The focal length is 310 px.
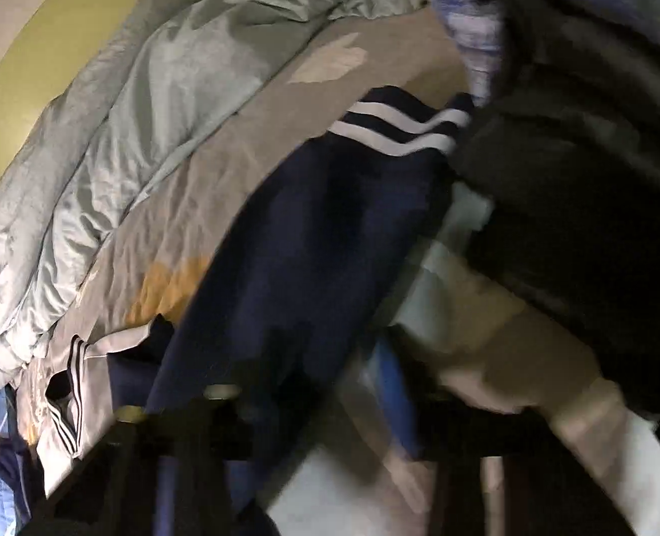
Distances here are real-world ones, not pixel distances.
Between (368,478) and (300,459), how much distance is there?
1.27 inches

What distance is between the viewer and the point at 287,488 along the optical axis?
11.0 cm

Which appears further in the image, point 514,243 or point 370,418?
point 370,418

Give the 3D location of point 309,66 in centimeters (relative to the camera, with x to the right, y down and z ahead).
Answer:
(-2.5, -25.2, 32.7)

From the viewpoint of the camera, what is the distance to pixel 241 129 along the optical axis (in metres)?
0.33

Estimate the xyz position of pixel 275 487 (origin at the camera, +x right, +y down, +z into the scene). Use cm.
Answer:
(-2.4, 10.0, 11.3)

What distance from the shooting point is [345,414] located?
116mm

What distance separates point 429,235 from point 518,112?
0.227ft

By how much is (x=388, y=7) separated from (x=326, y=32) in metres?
0.11

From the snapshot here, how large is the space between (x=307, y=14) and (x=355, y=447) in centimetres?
53.8

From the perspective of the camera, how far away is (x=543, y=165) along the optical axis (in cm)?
6.8

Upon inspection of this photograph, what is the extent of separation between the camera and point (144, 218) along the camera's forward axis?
351mm

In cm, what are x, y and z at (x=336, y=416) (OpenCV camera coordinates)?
(0.3, 6.1, 11.8)

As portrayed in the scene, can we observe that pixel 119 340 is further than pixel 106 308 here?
No

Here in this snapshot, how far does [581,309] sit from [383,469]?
8.7 centimetres

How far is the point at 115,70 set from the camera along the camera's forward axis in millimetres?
324

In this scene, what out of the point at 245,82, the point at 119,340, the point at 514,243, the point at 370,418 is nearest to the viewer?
the point at 514,243

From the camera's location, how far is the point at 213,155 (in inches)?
12.80

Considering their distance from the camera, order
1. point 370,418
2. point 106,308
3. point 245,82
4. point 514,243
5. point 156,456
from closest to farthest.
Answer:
point 156,456 → point 514,243 → point 370,418 → point 106,308 → point 245,82

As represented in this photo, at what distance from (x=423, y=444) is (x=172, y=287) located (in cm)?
23.7

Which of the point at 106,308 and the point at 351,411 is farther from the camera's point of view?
the point at 106,308

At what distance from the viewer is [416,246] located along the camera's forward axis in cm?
13.6

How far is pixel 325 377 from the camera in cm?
12.3
